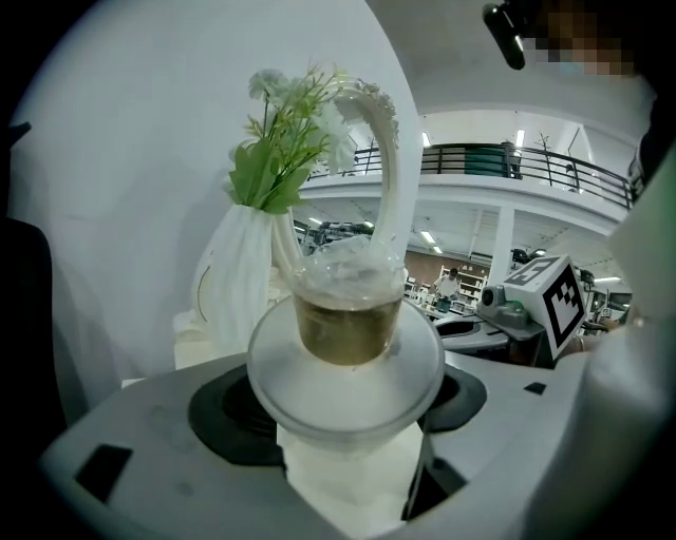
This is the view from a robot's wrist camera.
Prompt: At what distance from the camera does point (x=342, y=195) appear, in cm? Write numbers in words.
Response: Three hundred sixty-five centimetres.

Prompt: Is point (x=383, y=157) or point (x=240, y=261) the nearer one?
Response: Point (x=240, y=261).

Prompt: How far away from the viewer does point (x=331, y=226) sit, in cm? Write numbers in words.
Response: Three hundred ninety-five centimetres.

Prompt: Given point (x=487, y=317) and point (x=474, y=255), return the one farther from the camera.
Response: Point (x=474, y=255).

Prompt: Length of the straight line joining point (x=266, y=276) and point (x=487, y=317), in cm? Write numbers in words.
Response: Twenty-five centimetres.

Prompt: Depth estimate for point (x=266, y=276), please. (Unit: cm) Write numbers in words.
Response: Eighteen centimetres.

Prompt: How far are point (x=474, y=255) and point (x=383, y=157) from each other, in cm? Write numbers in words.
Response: Five hundred eighty-nine centimetres.

